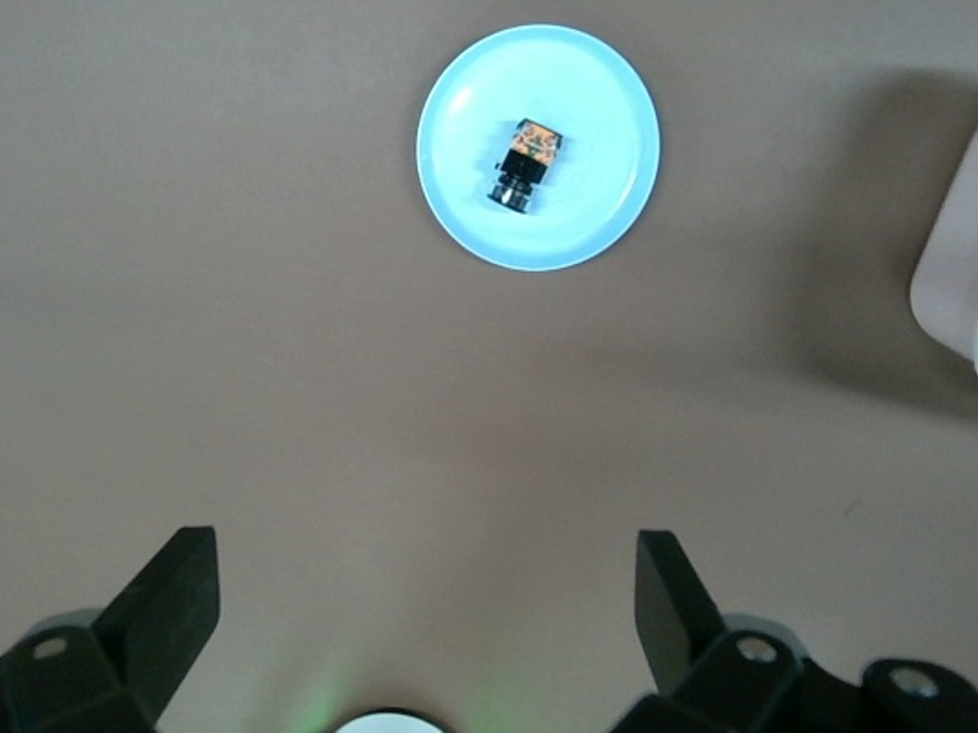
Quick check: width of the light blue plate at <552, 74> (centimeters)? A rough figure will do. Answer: roughly 19 cm
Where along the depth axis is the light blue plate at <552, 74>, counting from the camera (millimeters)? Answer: roughly 544 mm
